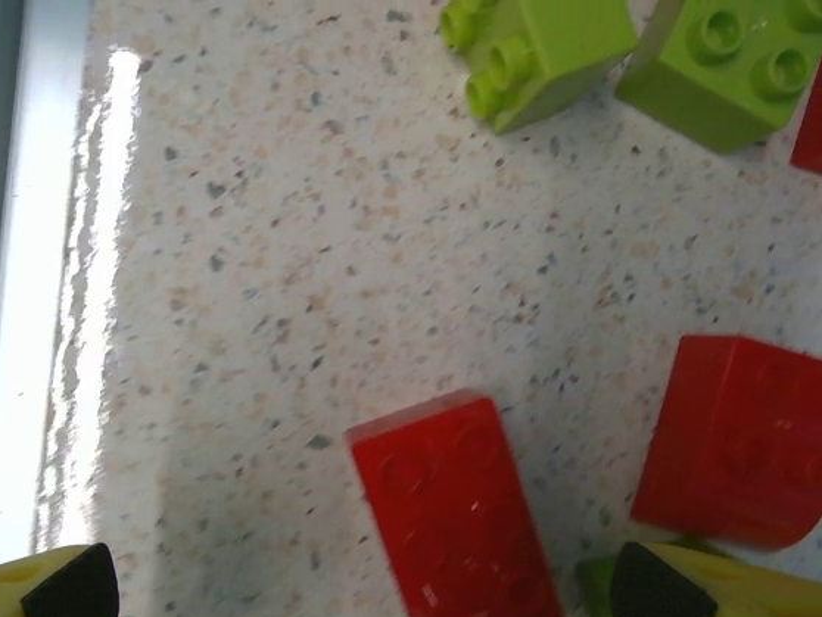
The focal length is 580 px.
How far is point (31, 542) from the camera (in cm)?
13.4
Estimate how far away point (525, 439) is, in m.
0.14
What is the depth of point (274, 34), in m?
0.13
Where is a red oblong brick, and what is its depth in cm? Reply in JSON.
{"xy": [463, 552], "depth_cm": 11.9}
